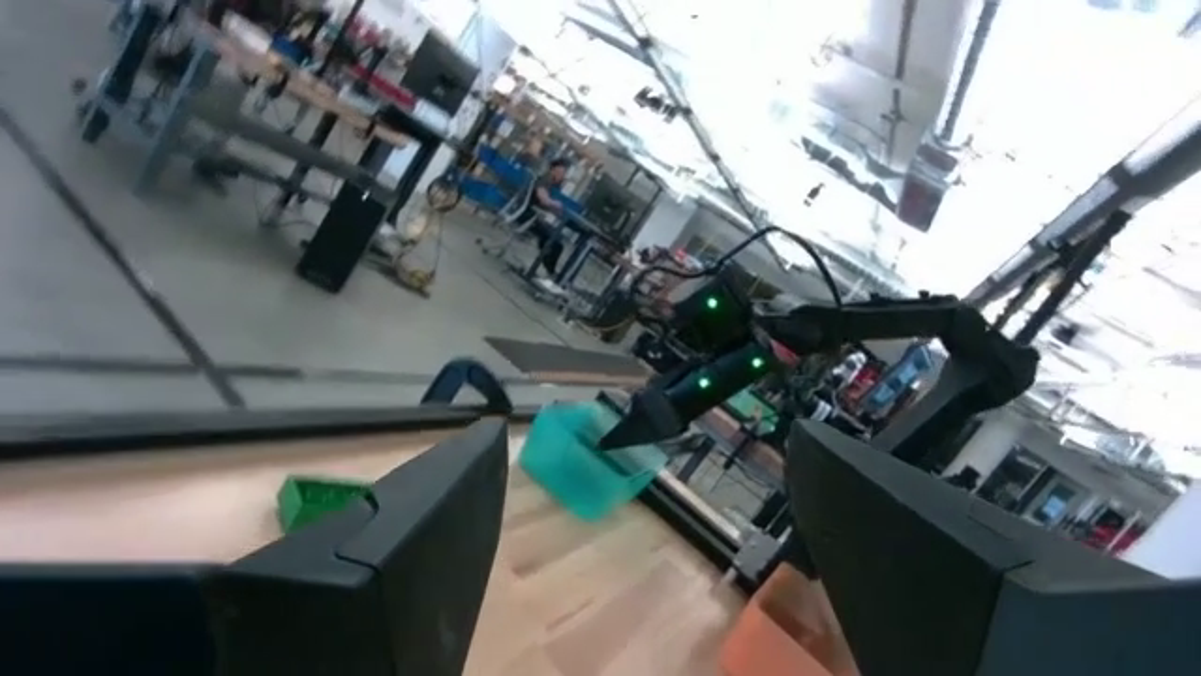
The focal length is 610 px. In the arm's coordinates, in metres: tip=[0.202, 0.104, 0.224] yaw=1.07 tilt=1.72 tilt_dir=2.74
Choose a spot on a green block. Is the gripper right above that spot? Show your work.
Green block: pixel (310, 496)
Where the gripper would land: below the picture
Offset right in the picture ~ -0.103 m
Offset up in the picture ~ 0.262 m
Picture right, in the arm's axes = (cos(yaw), sin(yaw)) = (cos(1.07), sin(1.07)) = (0.480, 0.877)
Picture up, in the arm's axes = (-sin(yaw), cos(yaw)) = (-0.877, 0.480)
Move = offset right * picture right + offset up * picture up = -0.103 * (0.480, 0.877) + 0.262 * (-0.877, 0.480) = (-0.279, 0.035) m
Target = tip + move = (0.202, 0.104) + (-0.279, 0.035) = (-0.077, 0.139) m
Length of the move = sqrt((-0.279)**2 + 0.035**2) = 0.281 m
Lined up (within 0.02 m)? 0.281 >= 0.02, so no
